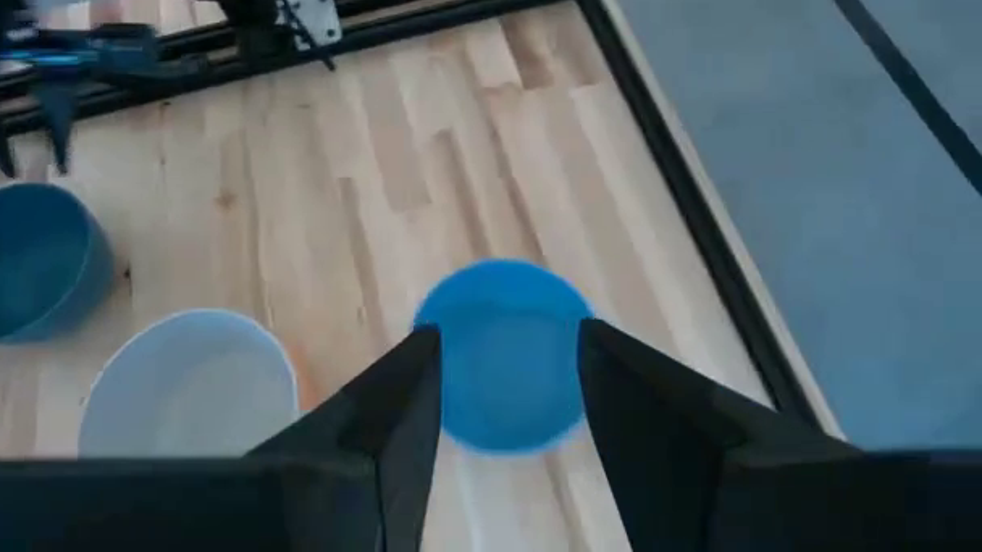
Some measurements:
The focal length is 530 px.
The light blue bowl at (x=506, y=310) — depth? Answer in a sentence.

The light blue bowl at (x=506, y=310) sits about 0.467m away.

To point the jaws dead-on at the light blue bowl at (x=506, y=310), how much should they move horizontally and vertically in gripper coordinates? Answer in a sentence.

The alignment correction needed for the light blue bowl at (x=506, y=310) in the gripper's own frame is 0.027m right and 0.149m down.

